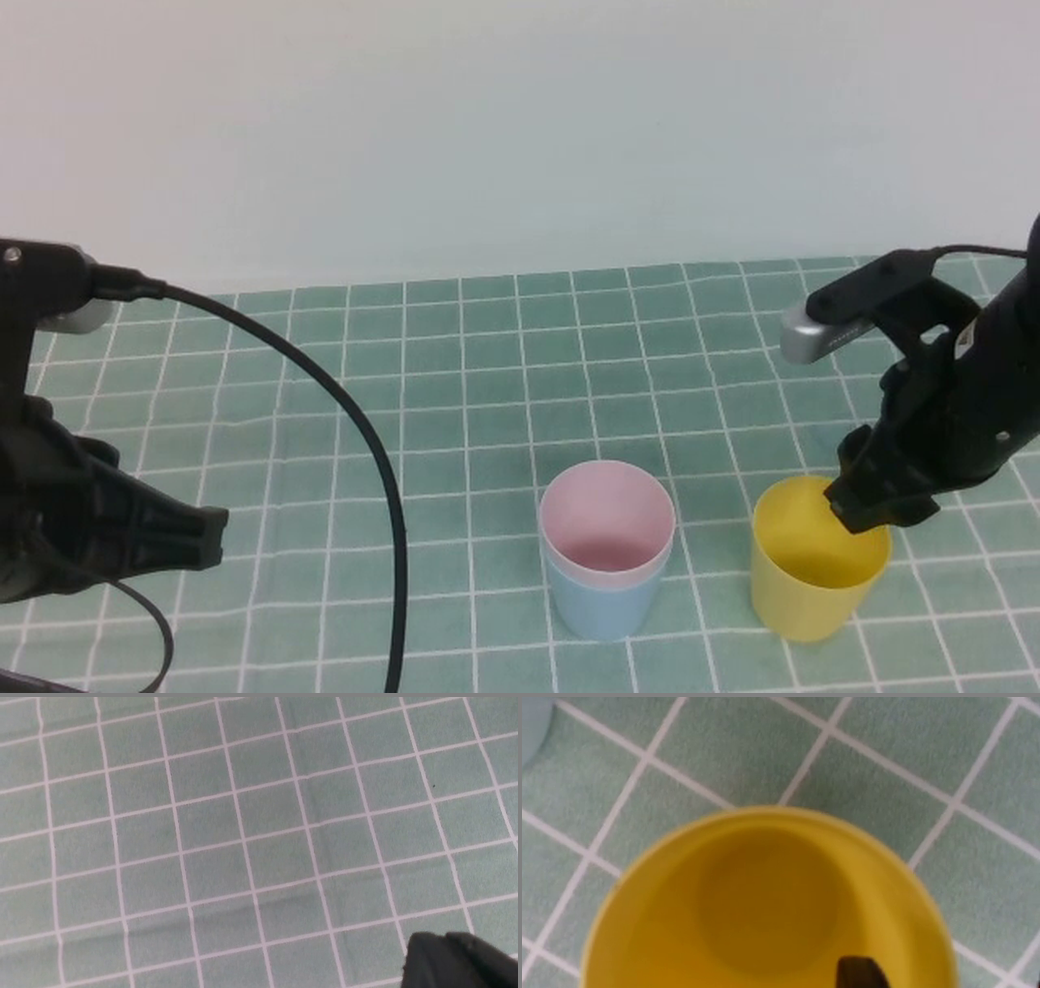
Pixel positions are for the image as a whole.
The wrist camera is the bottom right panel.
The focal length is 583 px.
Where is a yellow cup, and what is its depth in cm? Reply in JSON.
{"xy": [749, 917], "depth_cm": 21.1}
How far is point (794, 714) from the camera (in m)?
0.207
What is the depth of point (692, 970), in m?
0.190
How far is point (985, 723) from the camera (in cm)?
20.6
